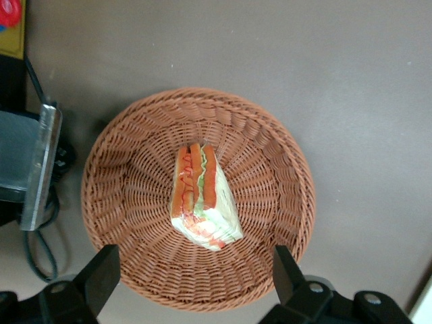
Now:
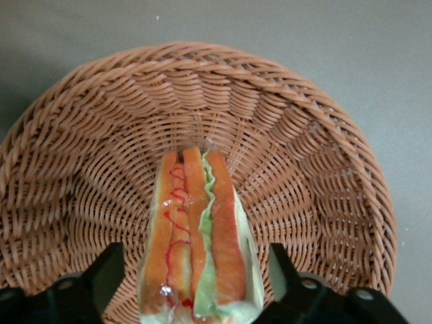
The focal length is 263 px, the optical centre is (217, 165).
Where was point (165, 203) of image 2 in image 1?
[181, 173]
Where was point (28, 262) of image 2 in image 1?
[105, 214]
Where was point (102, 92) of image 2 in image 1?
[144, 116]
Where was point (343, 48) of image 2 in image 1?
[288, 77]
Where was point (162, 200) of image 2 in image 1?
[179, 172]
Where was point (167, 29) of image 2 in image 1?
[178, 72]
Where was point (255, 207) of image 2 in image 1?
[235, 178]
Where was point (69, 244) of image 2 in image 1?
[125, 205]
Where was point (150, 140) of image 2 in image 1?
[171, 140]
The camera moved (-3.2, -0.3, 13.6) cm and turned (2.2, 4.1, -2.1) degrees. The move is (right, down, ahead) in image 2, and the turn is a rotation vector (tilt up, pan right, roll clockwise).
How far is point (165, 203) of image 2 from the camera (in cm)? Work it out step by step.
Match in image 1: (181, 173)
Lens distortion: small
Without the rotation = (181, 173) rotated by (-2.2, -4.1, 2.1) degrees = (161, 182)
Parallax in y = 182 - 203 = -21 px
Pixels from centre = 182 - 165 = 17 px
Depth = (focal length * move down - pixels from centre * move ahead) / parallax = (263 * (-0.3) - 17 * 13.6) / (-21) = (-78.9 - 231.2) / (-21) = -310.1 / (-21) = 14.8 cm
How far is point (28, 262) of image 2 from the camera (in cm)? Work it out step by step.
Match in image 1: (105, 214)
Lens distortion: small
Without the rotation = (105, 214) rotated by (-2.2, -4.1, 2.1) degrees = (79, 222)
Parallax in x = 79 - 28 = 51 px
Pixels from centre = 79 - 217 = -138 px
Depth = (focal length * move right - pixels from centre * move ahead) / parallax = (263 * (-3.2) - (-138) * 13.6) / 51 = (-841.6 - (-1876.8)) / 51 = 1035.2 / 51 = 20.3 cm
